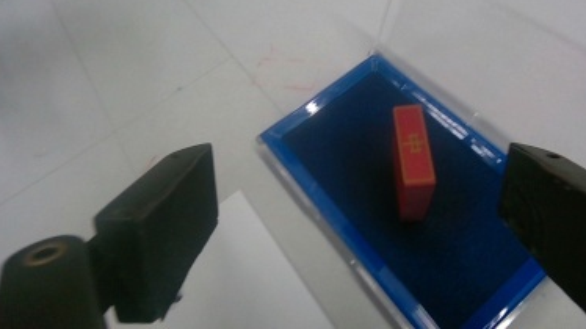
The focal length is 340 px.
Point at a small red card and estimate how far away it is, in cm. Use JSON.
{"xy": [414, 162], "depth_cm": 11.8}
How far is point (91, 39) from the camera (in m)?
0.271
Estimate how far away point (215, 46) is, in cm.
24.6
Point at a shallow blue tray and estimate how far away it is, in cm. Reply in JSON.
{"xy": [450, 265], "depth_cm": 13.7}
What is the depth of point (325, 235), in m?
0.166
